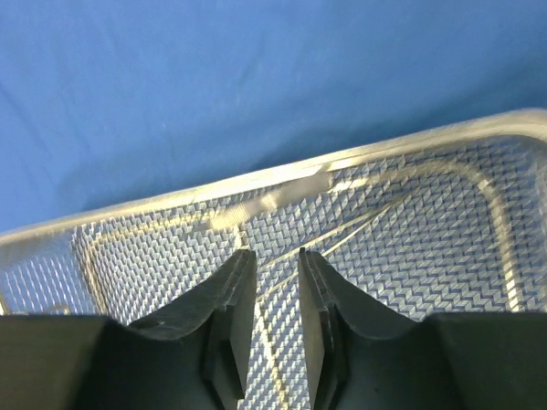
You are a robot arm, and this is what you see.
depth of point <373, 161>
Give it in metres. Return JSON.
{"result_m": 0.202}
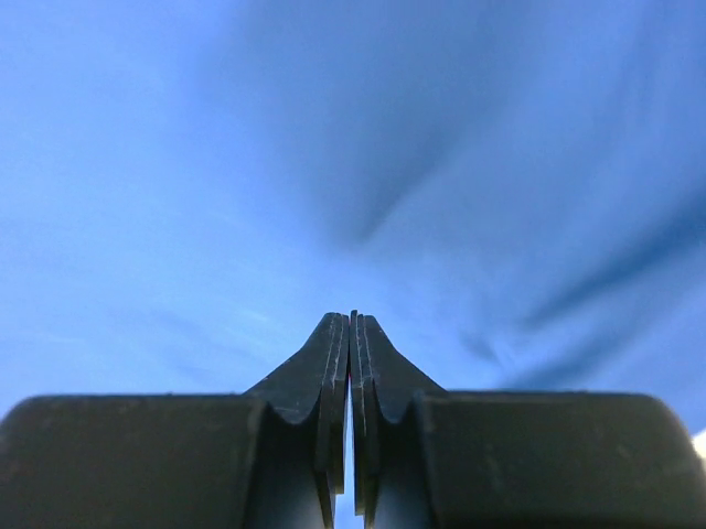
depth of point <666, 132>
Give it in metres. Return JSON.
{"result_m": 0.156}
